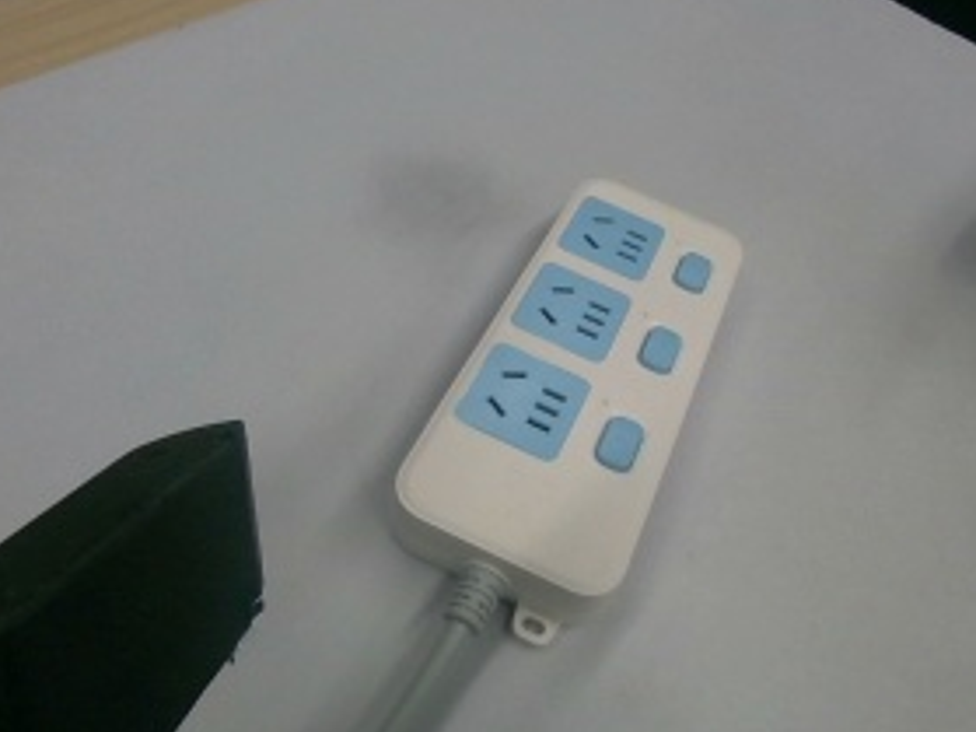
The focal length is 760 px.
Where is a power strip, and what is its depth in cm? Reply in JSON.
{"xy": [568, 425], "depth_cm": 23.6}
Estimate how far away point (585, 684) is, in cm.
22.3
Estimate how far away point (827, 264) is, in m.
0.35
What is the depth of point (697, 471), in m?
0.27
